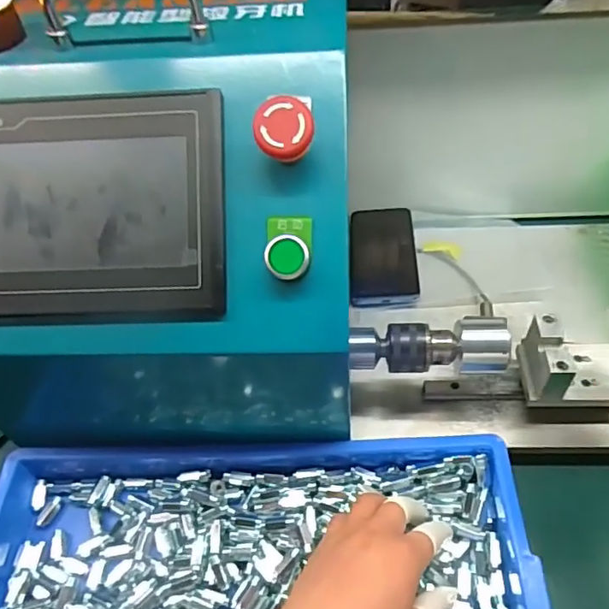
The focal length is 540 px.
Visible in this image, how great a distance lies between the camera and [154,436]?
1.621ft

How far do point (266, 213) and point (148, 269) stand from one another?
0.087m

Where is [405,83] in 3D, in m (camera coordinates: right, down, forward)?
(0.117, -0.249, 0.650)

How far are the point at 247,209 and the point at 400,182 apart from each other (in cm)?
34.5

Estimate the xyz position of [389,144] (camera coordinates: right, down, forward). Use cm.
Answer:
(10.2, -18.5, 66.5)

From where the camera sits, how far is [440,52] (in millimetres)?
644

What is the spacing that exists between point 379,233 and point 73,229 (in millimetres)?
351

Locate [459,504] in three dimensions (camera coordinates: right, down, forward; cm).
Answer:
(12.7, 16.4, 42.2)

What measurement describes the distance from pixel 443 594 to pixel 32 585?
1.041 ft

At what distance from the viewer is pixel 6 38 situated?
16.52 inches

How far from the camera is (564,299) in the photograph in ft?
1.815

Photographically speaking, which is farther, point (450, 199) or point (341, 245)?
point (450, 199)

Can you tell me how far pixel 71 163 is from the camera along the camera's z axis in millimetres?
385

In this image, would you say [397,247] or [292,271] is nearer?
[292,271]

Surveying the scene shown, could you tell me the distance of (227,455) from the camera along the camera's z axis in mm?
471

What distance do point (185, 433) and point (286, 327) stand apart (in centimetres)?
18.6

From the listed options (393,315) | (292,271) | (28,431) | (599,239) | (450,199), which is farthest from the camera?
(450,199)

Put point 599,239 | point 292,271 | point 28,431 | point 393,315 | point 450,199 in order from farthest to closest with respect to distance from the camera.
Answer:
point 450,199 > point 599,239 > point 393,315 > point 28,431 > point 292,271

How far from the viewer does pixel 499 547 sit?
0.395 meters

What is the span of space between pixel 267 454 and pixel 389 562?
0.178 metres

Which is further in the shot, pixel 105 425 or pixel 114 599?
pixel 105 425

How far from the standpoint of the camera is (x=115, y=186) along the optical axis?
0.385 m

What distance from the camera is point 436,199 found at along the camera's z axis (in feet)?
2.238
